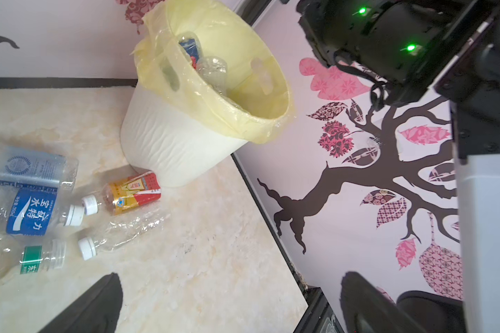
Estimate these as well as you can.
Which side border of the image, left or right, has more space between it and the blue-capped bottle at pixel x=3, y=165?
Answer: right
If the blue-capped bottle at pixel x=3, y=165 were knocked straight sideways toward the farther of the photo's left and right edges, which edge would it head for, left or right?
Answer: right
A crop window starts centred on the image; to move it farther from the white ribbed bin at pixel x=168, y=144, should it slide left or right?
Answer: right
